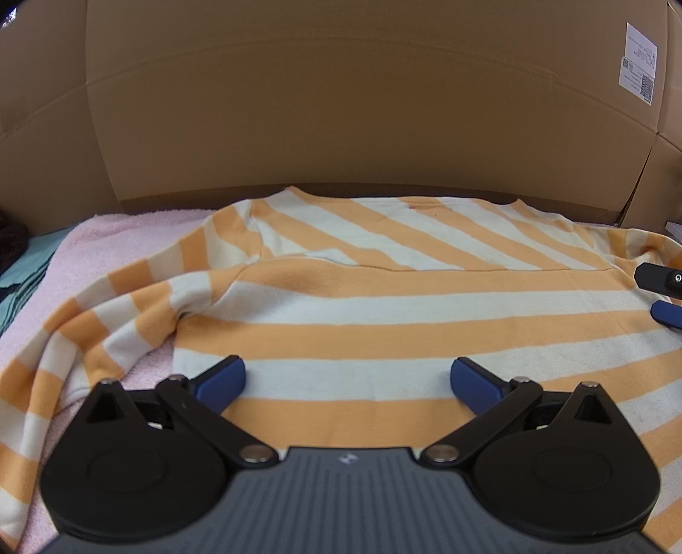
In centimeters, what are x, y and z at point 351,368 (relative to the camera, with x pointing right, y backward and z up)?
(0.0, -14.7, -3.9)

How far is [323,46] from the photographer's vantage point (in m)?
0.201

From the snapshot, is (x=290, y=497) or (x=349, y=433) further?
(x=349, y=433)

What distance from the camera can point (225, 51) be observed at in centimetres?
19.1

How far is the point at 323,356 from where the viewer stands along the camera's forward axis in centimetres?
15.2

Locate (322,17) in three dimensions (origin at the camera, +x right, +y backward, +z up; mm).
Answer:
(-22, -182, 207)

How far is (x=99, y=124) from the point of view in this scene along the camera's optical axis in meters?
0.204

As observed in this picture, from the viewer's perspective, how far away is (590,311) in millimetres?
175

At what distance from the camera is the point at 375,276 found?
0.196 meters

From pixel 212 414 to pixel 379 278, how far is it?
138 mm

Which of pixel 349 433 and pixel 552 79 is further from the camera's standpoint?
pixel 552 79

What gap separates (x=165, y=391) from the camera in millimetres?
82

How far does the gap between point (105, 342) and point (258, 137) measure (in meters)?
0.205

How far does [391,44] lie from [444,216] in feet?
0.499

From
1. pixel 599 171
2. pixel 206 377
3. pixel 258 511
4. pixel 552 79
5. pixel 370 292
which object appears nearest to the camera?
pixel 258 511

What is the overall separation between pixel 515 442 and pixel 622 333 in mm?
181

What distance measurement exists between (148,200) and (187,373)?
0.233 meters

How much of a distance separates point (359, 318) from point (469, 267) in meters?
0.089

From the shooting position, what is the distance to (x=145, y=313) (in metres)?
0.146

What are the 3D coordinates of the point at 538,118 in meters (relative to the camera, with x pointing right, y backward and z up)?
(0.185, -0.245, 0.164)

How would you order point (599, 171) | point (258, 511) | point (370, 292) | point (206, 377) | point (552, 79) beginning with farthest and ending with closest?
point (599, 171)
point (552, 79)
point (370, 292)
point (206, 377)
point (258, 511)

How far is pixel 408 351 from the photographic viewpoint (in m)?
0.155

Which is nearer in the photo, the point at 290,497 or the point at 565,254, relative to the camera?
the point at 290,497
